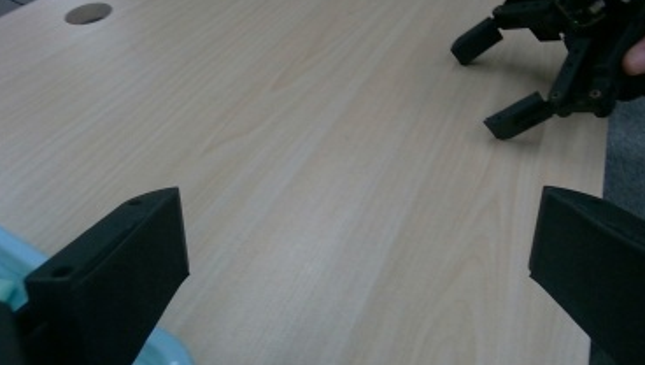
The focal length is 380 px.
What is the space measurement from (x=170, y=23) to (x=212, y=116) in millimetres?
179

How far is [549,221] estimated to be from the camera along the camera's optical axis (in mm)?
85

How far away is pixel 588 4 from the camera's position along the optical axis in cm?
24.7

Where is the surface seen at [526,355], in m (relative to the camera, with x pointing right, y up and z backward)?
(0.106, -0.090, -0.196)

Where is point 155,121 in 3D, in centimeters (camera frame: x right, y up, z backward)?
(-14.0, 5.1, -31.8)

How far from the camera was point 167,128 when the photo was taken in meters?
0.311

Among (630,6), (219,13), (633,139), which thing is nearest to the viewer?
(630,6)

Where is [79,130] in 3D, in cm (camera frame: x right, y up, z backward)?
(-20.0, 4.3, -31.3)

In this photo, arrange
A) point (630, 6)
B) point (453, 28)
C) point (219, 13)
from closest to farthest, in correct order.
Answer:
point (630, 6) → point (453, 28) → point (219, 13)

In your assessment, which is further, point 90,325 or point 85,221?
point 85,221

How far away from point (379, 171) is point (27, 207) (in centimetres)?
24.7

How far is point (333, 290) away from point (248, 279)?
51 mm

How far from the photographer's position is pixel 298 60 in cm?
37.3

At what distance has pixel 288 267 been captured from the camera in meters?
0.230

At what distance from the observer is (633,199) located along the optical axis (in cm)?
115.4

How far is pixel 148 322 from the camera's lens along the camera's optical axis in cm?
7.7

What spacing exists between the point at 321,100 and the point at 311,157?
68 mm

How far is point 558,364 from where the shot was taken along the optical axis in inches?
7.61

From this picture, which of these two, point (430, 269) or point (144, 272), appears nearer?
point (144, 272)

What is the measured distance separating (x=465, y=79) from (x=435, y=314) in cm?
22.8

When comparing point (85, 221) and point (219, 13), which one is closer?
point (85, 221)

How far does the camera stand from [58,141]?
0.305 meters

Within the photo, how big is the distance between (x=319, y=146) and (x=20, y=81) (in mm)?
298
